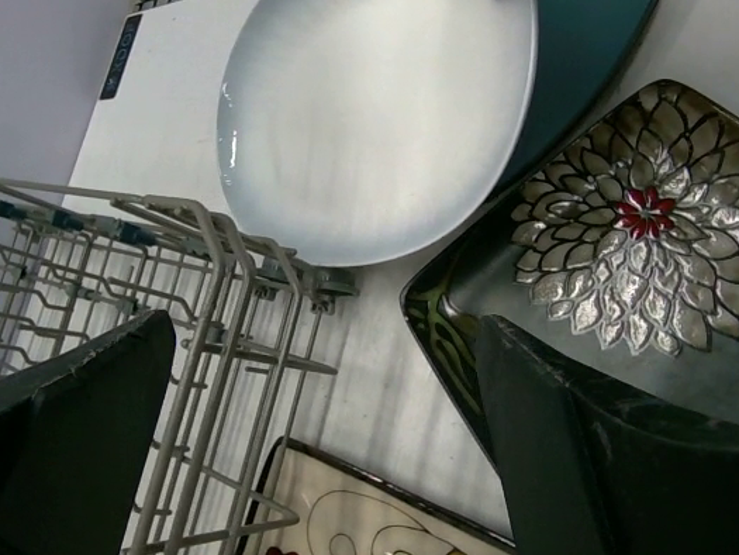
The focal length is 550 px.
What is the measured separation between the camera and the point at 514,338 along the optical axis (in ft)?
0.399

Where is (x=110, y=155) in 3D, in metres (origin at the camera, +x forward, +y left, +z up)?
(0.584, 0.283, 0.133)

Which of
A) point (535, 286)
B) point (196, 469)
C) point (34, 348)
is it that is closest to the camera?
point (196, 469)

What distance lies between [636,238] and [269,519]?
0.278 metres

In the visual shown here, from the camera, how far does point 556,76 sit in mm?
325

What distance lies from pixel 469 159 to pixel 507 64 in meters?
0.047

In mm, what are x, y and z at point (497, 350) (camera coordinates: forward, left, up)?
(131, -30, -17)

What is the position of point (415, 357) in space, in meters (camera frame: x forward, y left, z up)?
(0.346, -0.028, -0.049)

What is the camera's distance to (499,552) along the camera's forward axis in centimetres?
28.1

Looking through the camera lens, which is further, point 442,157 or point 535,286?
point 535,286

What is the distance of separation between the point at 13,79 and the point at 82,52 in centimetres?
8.8

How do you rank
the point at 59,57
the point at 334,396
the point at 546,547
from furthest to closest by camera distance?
the point at 59,57 → the point at 334,396 → the point at 546,547

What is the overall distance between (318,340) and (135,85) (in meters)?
0.401

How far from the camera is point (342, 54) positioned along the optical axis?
1.149 ft

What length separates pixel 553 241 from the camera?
31.0 centimetres

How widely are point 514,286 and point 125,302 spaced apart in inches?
12.10

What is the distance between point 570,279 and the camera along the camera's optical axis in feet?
0.991

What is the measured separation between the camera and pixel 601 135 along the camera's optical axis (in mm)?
298

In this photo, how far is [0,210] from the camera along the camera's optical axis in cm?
41.8

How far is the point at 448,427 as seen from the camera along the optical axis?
1.067 ft

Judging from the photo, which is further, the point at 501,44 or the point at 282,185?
the point at 282,185

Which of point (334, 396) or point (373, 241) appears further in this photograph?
point (334, 396)

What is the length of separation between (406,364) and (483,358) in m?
0.206
